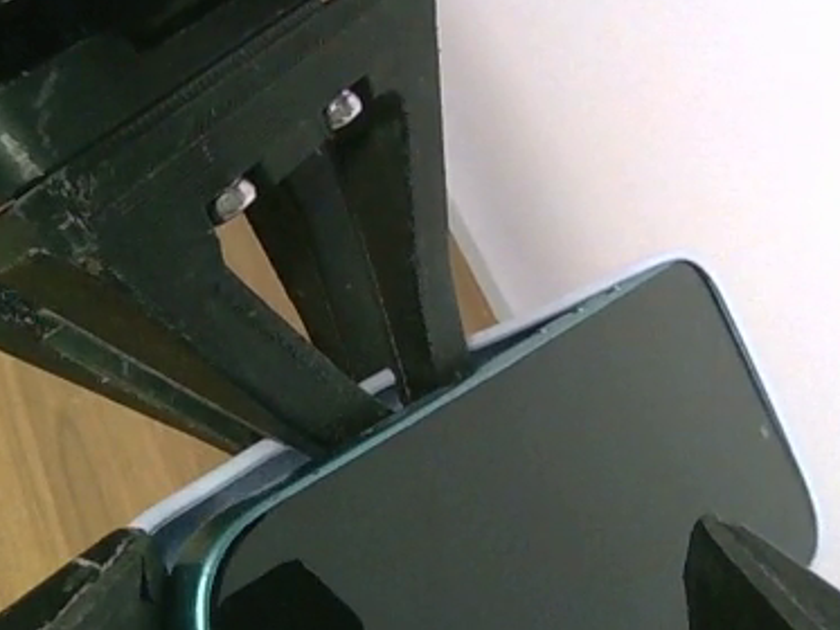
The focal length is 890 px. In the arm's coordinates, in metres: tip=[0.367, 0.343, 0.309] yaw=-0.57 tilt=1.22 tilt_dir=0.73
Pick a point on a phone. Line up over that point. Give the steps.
Phone: at (435, 619)
Spot straight below the gripper: (376, 603)
Gap right in the picture ~ 0.009 m
Gap up in the picture ~ 0.000 m
Picture right, in the arm's axes = (cos(yaw), sin(yaw)) = (cos(-0.57), sin(-0.57)) = (0.842, -0.540)
Picture up, in the arm's axes = (-sin(yaw), cos(yaw)) = (0.540, 0.842)
Move = gap right * picture right + gap up * picture up = 0.009 * (0.842, -0.540) + 0.000 * (0.540, 0.842) = (0.008, -0.005) m
Goal = tip + move = (0.367, 0.343) + (0.008, -0.005) = (0.375, 0.338) m
Length of the move = sqrt(0.008**2 + (-0.005)**2) = 0.009 m
Lined up already (within 0.02 m)? 0.009 < 0.02, so yes
